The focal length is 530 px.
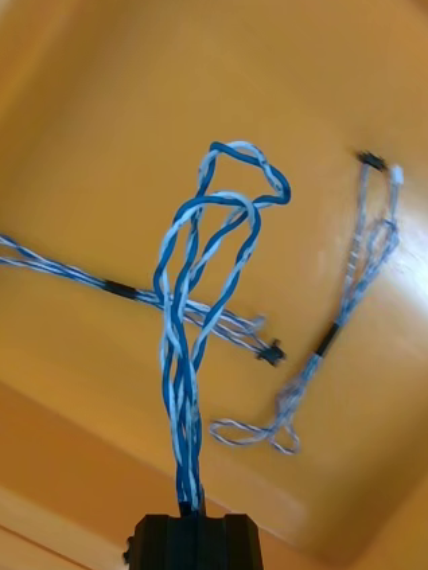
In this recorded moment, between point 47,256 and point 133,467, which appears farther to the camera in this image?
point 133,467

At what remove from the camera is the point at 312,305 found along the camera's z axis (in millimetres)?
276

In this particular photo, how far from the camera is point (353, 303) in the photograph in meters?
0.276

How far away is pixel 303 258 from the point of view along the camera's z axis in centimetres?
26.9

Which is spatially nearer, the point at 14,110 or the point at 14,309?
the point at 14,110

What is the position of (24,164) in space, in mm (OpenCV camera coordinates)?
(-86, -55, 237)

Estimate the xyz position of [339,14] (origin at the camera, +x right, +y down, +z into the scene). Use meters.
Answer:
(0.058, -0.126, 0.243)

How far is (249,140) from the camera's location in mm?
251

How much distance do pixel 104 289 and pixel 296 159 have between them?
11.2cm

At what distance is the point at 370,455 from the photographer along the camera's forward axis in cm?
30.7

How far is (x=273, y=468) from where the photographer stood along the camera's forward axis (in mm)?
299

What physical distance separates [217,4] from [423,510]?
0.293 metres

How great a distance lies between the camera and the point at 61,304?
25.6 cm

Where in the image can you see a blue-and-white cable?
(205,274)

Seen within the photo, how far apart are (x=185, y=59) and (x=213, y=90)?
19 mm

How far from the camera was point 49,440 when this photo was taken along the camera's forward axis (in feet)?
0.825

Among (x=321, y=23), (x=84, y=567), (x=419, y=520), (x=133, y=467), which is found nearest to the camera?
(x=84, y=567)

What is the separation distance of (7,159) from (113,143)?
48 millimetres
